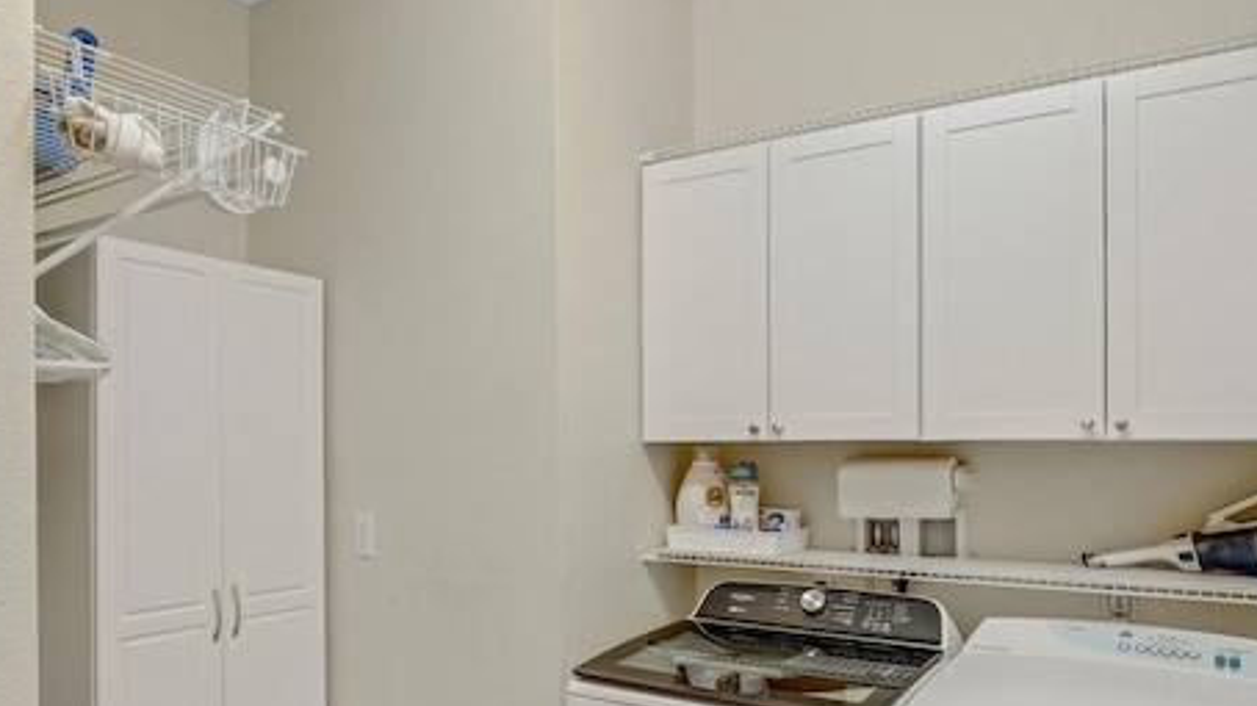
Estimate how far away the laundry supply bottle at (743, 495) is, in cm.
232.2
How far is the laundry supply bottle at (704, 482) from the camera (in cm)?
237.9
